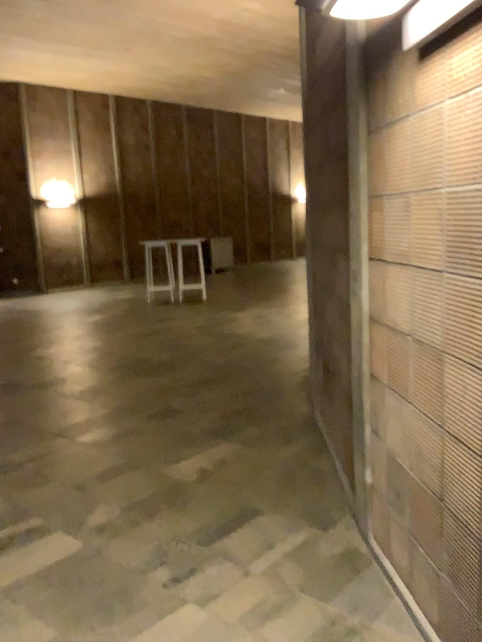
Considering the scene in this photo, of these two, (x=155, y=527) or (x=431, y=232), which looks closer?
(x=431, y=232)

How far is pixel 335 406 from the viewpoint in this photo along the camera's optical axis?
3464mm

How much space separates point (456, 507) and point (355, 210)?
1.32 m

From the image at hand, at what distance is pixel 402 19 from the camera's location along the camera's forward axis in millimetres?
1834

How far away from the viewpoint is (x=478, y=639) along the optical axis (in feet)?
5.75

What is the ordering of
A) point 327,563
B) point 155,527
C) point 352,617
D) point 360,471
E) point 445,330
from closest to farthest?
1. point 445,330
2. point 352,617
3. point 327,563
4. point 360,471
5. point 155,527

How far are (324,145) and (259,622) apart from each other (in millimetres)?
2707

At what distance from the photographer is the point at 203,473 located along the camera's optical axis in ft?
11.9

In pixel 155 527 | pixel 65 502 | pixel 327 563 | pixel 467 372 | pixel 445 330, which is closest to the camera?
pixel 467 372

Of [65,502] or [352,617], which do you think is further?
[65,502]

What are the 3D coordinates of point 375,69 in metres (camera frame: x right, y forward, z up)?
(0.52, 2.30, 0.97)

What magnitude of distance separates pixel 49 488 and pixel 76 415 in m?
1.31

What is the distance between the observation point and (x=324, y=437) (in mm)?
4044

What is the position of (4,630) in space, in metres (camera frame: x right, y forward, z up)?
(-0.91, 2.32, -1.19)

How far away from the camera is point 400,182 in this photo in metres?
2.12

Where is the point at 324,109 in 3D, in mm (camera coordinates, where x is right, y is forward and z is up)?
(511, 3668, 1300)

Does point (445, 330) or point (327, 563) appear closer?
point (445, 330)

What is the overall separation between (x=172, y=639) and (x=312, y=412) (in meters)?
2.43

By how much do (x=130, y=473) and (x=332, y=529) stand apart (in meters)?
1.37

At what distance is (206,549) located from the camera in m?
2.80

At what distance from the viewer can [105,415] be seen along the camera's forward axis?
4.81 m

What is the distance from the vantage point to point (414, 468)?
2160 mm

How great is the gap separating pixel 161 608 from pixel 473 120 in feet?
6.82
